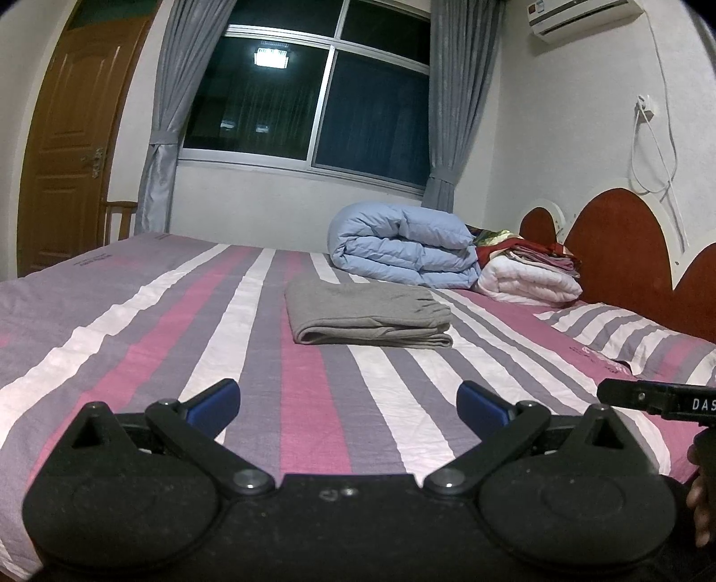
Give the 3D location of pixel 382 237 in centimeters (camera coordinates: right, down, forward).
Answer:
(10.2, -24.0, 113.7)

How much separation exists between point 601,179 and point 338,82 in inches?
64.72

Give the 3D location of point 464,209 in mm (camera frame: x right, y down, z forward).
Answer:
(770, -668, 2142)

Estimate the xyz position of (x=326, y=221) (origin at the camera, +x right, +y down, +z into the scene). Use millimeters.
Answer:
(-158, -516, 1981)

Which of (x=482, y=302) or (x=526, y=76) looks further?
(x=526, y=76)

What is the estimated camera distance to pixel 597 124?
1.14 metres

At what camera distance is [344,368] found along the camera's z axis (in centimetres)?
43.0

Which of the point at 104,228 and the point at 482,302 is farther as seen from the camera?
the point at 104,228

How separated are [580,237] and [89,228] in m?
2.70

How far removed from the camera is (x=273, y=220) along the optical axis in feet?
6.21

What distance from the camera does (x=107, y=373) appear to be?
0.29 m

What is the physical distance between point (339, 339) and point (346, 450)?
251 mm

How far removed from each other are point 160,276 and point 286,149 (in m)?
1.45

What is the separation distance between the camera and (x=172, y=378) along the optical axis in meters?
0.32

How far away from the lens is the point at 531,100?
1.63 m

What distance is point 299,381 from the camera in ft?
1.23

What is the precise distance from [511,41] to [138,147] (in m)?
2.72

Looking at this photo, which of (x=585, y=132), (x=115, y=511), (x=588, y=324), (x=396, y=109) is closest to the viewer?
(x=115, y=511)

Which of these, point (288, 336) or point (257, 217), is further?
point (257, 217)

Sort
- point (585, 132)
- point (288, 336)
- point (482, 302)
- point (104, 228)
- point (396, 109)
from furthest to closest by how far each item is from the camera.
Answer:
point (396, 109)
point (104, 228)
point (585, 132)
point (482, 302)
point (288, 336)

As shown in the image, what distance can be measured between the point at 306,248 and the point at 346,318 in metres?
1.54

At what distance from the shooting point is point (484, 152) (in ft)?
6.78

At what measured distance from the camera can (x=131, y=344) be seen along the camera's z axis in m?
0.37
